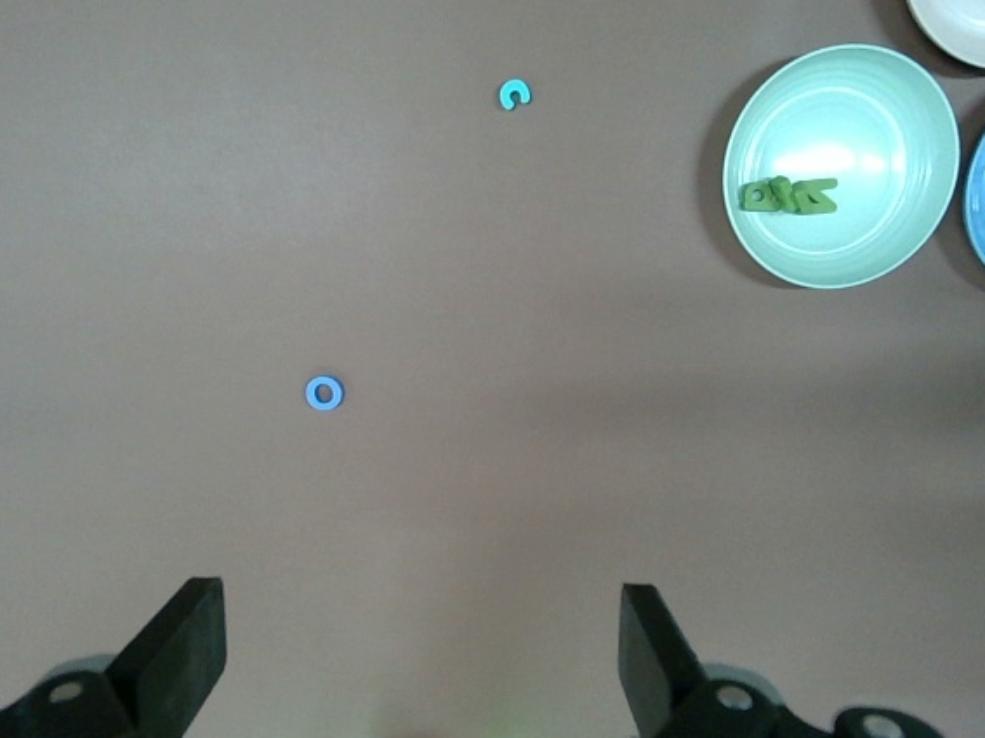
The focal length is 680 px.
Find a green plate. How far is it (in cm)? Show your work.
Pixel: (855, 115)
Edge pixels: (840, 46), (840, 287)
Apparent size = 287 - 46 = 241 px
Actual size ≈ 19.8 cm
Depth = focal length · actual size / apparent size = 680 · 19.8 / 241 = 55.9 cm
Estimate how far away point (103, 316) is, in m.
0.610
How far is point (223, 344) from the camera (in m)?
0.616
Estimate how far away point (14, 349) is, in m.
0.617
